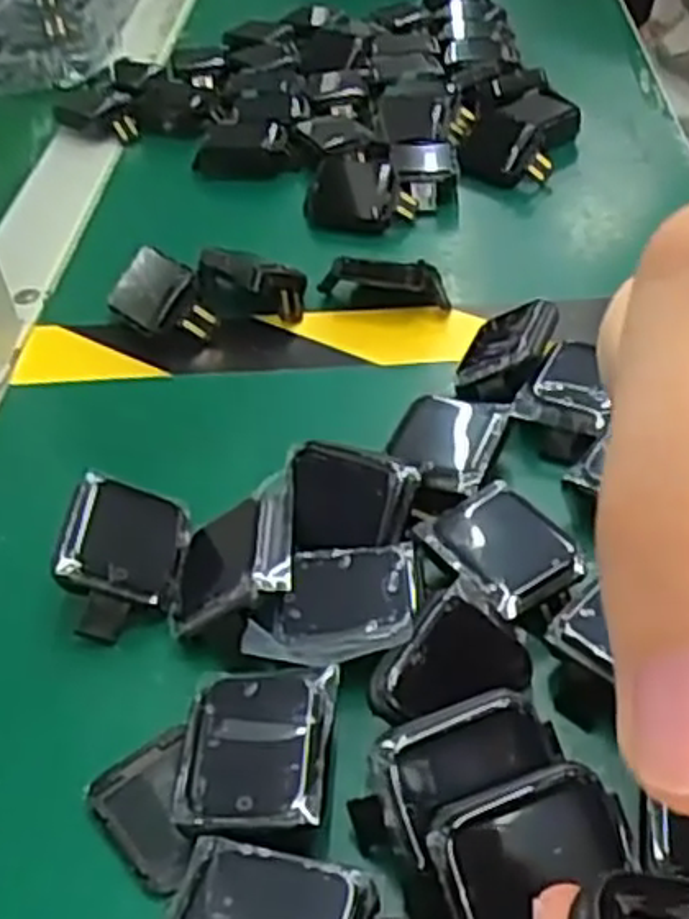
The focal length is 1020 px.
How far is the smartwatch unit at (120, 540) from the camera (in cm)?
31.0
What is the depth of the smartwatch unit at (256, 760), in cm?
25.6
